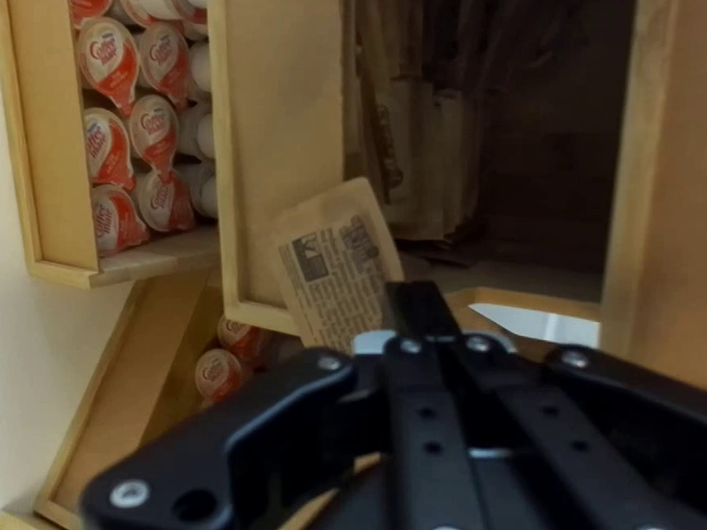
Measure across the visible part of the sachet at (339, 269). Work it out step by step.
Physical size: about 3.9 cm
Edge pixels: (281, 294), (394, 247)
Apparent size = sqrt((394 - 281)^2 + (294 - 247)^2) = 122 px
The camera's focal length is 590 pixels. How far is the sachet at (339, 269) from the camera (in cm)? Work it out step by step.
Distance from the camera = focal length * physical size / apparent size = 590 * 3.9 / 122 = 18.9 cm
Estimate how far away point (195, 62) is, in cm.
32.5
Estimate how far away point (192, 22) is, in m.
0.290
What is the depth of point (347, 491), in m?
0.089
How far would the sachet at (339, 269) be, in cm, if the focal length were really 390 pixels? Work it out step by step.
Distance from the camera = focal length * physical size / apparent size = 390 * 3.9 / 122 = 12.5 cm
